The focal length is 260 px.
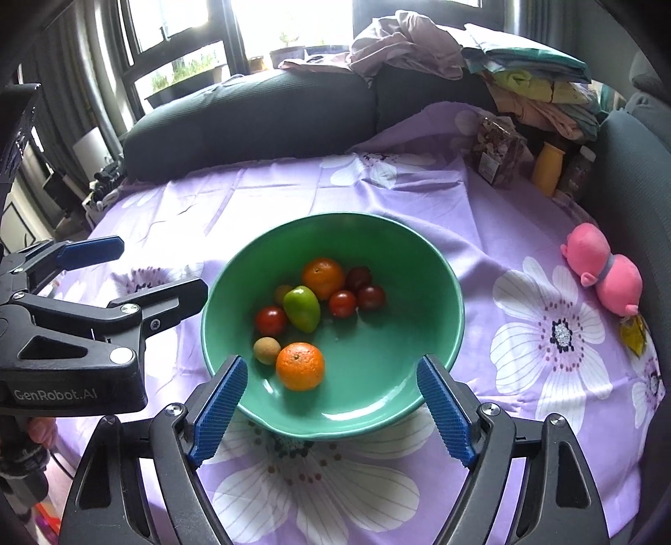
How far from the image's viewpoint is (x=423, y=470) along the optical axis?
0.163 m

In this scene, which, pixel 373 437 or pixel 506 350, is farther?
pixel 506 350

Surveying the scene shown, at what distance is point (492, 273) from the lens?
257 millimetres

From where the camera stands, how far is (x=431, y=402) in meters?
0.096

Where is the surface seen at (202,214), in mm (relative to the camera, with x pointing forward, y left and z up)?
(394, 228, 127)

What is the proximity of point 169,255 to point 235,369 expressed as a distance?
30.1 centimetres

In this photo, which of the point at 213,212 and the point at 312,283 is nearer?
the point at 312,283

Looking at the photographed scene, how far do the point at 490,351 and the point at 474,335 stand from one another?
2.5 cm

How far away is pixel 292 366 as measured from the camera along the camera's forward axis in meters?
0.197

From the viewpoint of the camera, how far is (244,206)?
1.304 feet

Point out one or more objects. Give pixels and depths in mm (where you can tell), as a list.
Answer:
- small brownish fruit (266,350): 224 mm
- red tomato (271,321): 240 mm
- pink plush toy (604,274)
- green fruit (302,307): 236 mm

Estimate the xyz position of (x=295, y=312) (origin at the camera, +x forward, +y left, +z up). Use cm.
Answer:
(23.7, 3.6, -2.2)

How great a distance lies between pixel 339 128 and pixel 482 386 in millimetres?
531

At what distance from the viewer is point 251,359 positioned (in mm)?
232

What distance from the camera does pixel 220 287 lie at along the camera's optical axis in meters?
0.209

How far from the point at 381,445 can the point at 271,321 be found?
149 millimetres

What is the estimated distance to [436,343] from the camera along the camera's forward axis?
19.0cm

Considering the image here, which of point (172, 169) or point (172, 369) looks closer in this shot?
point (172, 369)
